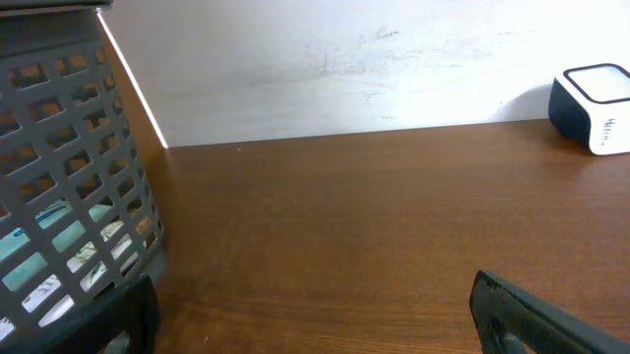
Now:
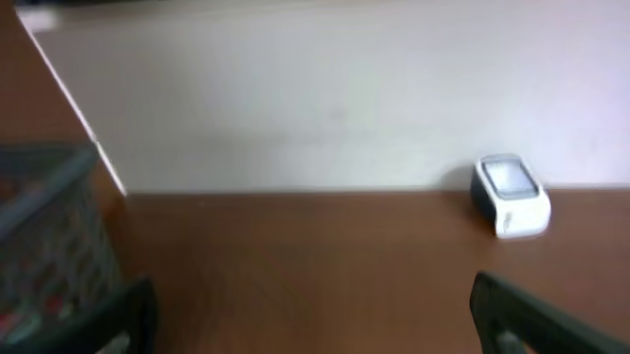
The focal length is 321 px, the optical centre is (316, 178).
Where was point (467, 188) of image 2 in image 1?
[545, 113]
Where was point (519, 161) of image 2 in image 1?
[616, 66]
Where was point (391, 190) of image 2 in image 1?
[448, 125]
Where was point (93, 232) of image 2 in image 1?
[106, 89]
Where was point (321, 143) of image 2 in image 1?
[366, 71]
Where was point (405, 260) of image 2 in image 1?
[470, 181]
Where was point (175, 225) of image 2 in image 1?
[212, 166]
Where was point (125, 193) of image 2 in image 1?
[166, 146]
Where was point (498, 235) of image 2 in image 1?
[594, 152]
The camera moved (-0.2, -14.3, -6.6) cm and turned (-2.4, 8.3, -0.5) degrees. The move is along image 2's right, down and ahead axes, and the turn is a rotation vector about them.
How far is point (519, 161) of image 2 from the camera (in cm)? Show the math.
In image 1: (616, 66)
Lens distortion: small
With the camera's turn undone = (616, 66) rotated by (2.4, -8.3, 0.5) degrees = (543, 66)
Parallax in y = 66 - 161 = -95 px
Pixels from centre = 66 - 178 = -112 px
Depth = (focal length * move down - pixels from centre * move ahead) / parallax = (321 * (-14.3) - (-112) * (-6.6)) / (-95) = (-4590.3 - 739.2) / (-95) = -5329.5 / (-95) = 56.1 cm
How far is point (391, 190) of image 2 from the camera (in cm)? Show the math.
In image 1: (448, 125)
Lens distortion: small
With the camera's turn undone = (448, 125) rotated by (2.4, -8.3, 0.5) degrees = (398, 115)
Parallax in y = 115 - 190 = -75 px
Pixels from centre = 115 - 178 = -63 px
Depth = (focal length * move down - pixels from centre * move ahead) / parallax = (321 * (-14.3) - (-63) * (-6.6)) / (-75) = (-4590.3 - 415.8) / (-75) = -5006.1 / (-75) = 66.7 cm
